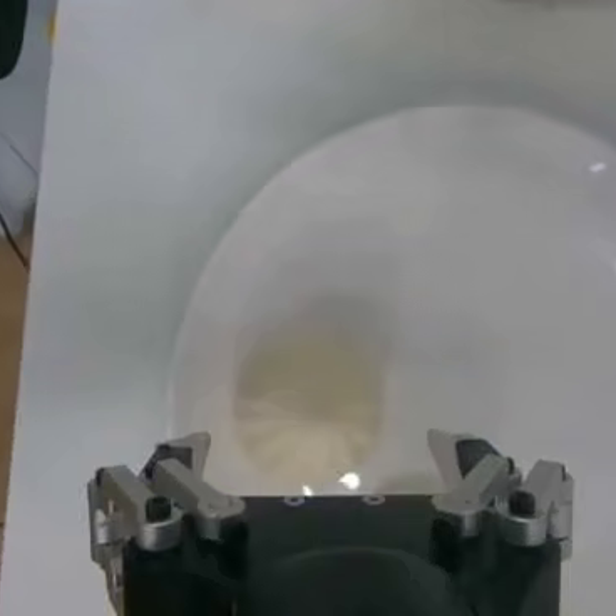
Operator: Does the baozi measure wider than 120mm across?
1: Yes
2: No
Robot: 2
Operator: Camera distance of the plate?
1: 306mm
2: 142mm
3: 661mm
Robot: 1
